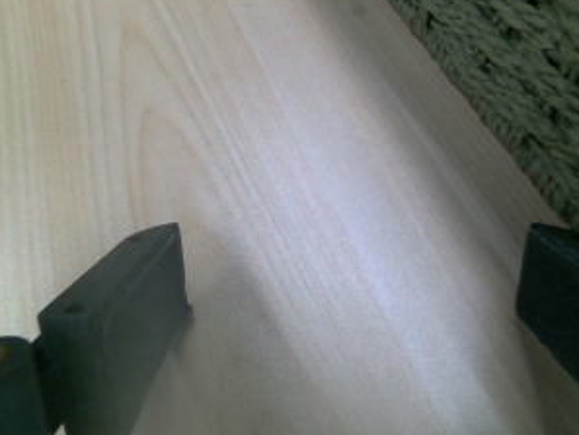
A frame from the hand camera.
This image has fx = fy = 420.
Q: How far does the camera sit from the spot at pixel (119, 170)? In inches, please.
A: 4.9 inches
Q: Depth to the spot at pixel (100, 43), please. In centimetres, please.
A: 15.1 centimetres
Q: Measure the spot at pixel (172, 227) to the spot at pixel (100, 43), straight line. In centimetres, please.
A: 9.6 centimetres
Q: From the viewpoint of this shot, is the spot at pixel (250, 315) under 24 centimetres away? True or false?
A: True
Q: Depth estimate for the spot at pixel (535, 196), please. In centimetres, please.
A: 11.2 centimetres
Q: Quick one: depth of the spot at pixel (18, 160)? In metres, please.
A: 0.128 metres
